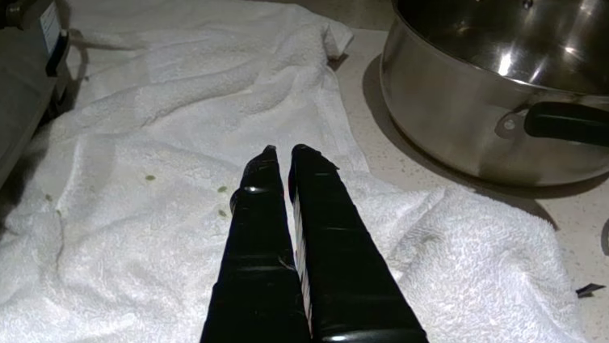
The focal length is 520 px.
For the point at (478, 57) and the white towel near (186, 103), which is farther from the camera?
I'd go with the point at (478, 57).
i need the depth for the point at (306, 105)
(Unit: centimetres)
About 53.5 centimetres.
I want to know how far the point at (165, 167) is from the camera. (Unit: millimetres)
437 millimetres, roughly.
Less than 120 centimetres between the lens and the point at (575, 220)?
Yep
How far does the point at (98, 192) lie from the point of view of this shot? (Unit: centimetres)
It's 40.7 centimetres away.
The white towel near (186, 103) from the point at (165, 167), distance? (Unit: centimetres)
It's about 9.3 centimetres.
